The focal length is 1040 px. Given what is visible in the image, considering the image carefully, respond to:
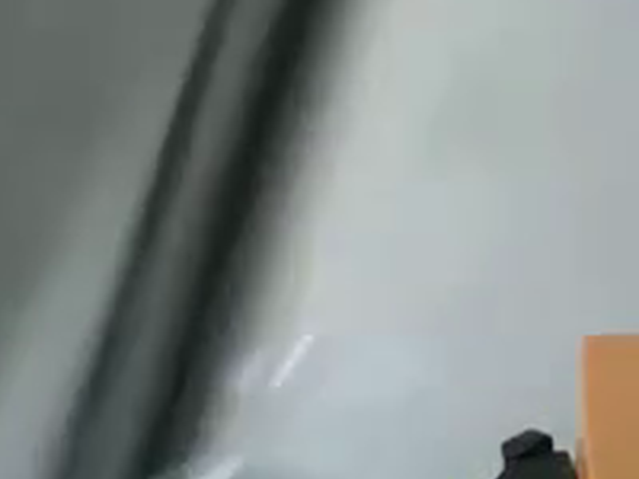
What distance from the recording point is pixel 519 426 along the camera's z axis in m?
0.291

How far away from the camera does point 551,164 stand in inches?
12.65

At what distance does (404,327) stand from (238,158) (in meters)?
0.110

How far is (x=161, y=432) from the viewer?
1.241 ft

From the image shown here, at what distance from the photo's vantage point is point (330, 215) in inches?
14.57

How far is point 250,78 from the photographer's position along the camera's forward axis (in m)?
0.425

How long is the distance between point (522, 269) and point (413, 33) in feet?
0.366

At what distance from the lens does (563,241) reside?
0.307m

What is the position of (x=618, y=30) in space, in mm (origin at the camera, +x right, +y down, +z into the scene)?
(95, -68, 325)

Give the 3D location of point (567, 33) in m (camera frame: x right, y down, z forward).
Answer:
(0.081, -0.068, 0.337)

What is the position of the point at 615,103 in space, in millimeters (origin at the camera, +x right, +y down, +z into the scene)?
(92, -43, 315)

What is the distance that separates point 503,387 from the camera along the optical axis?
11.79 inches

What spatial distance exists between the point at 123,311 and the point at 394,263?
4.30 inches

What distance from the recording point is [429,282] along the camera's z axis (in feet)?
1.088

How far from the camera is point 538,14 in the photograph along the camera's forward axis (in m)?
0.348

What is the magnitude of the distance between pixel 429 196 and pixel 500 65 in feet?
0.167
